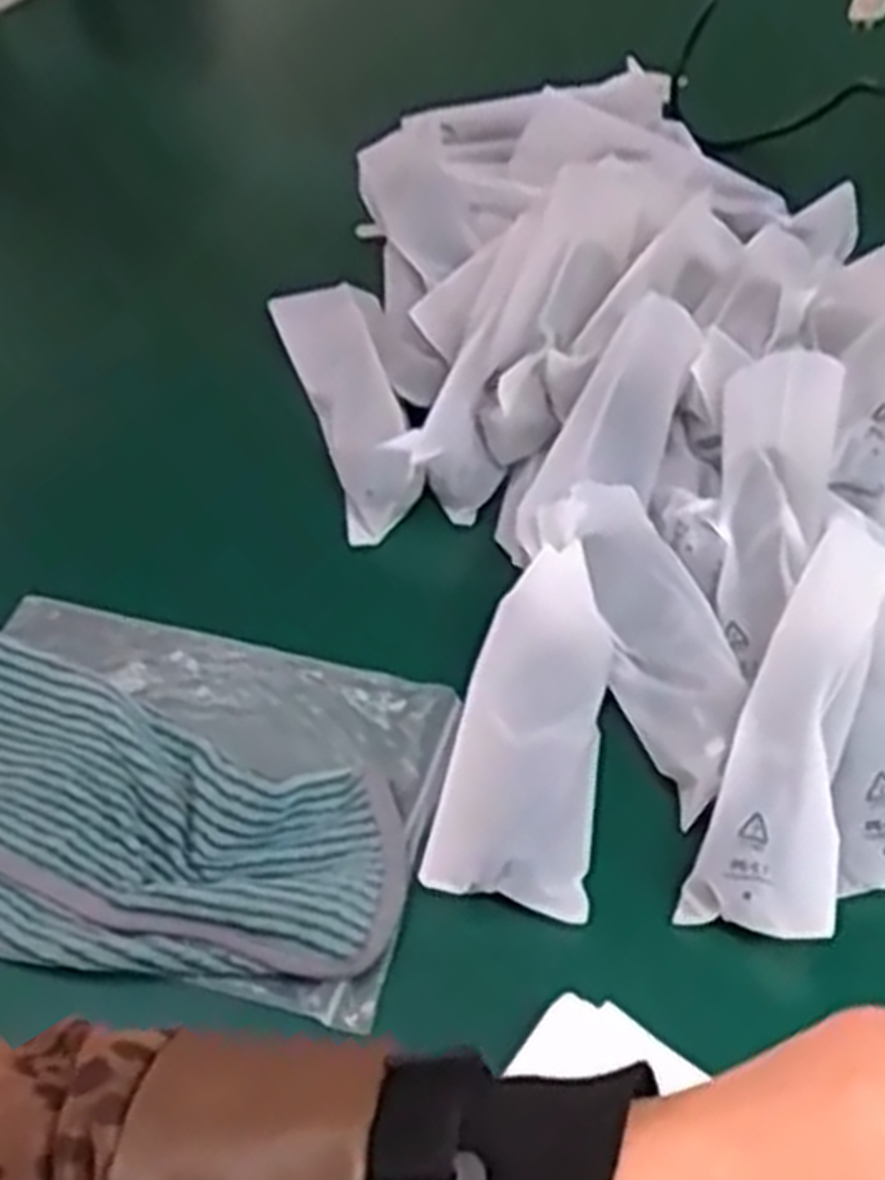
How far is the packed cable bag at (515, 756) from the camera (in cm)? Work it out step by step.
Endpoints: (578, 542), (491, 894)
True size ~ 14.0 cm
Size in pixels = sqrt((578 - 491)**2 + (894 - 542)**2) = 363 px
Focal length ~ 1320 px
Depth = focal length * true size / size in pixels = 1320 * 14.0 / 363 = 50.9 cm
